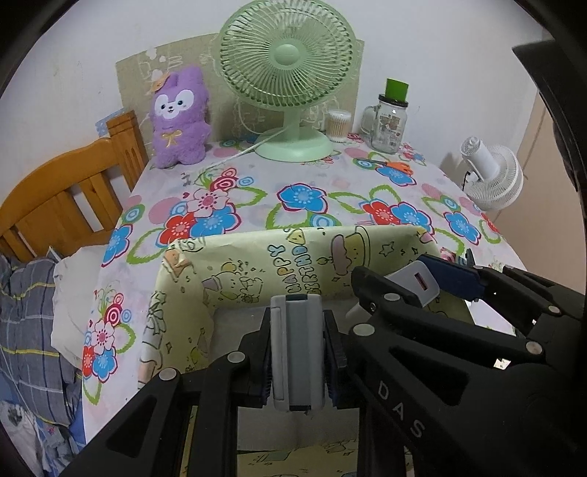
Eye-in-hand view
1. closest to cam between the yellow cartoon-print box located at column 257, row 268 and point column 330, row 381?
point column 330, row 381
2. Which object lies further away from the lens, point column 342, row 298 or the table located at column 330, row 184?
the table located at column 330, row 184
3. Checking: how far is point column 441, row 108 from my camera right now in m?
0.528 metres
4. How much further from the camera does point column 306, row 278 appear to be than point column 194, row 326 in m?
0.027 metres
